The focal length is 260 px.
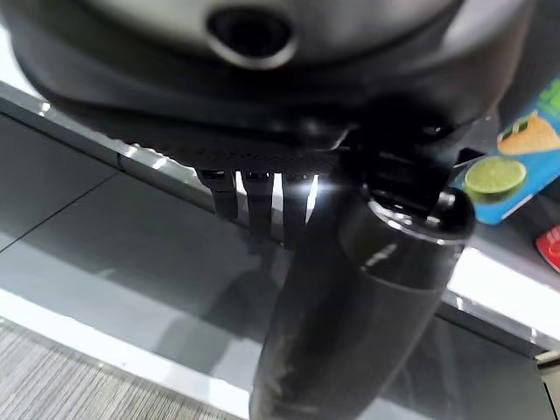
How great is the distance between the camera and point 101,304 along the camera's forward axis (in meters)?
0.362

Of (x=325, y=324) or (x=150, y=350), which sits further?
(x=150, y=350)

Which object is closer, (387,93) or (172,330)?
(387,93)

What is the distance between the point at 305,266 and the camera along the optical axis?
2.69 inches

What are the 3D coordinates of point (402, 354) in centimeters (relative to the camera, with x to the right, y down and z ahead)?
(2.6, 3.2, 6.5)

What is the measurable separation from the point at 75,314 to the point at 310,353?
0.405 metres

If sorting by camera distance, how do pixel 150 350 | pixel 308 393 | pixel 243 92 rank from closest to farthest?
pixel 243 92 < pixel 308 393 < pixel 150 350

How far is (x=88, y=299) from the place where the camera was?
1.181 feet

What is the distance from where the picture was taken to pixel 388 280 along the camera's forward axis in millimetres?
55

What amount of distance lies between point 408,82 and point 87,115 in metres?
0.063

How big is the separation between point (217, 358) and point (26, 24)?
0.399 m

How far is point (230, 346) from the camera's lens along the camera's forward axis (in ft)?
1.256

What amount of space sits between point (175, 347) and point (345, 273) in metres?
0.379

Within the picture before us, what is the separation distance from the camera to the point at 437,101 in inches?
2.00

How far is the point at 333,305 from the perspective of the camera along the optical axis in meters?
0.062

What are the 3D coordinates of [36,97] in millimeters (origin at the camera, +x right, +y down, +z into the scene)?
(-157, -75, 161)

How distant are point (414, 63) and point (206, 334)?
1.355ft

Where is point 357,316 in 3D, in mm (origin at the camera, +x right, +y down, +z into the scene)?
(14, 21, 60)

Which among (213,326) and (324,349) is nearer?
(324,349)

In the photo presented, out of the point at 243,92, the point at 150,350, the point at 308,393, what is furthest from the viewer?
the point at 150,350

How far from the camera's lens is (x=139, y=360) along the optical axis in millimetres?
336

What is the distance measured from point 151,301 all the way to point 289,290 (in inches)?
15.15

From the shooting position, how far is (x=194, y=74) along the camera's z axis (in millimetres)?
46
